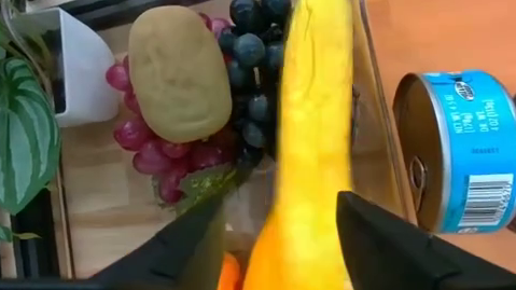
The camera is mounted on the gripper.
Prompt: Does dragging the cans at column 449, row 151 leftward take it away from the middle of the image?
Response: no

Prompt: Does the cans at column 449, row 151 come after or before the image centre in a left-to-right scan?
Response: after

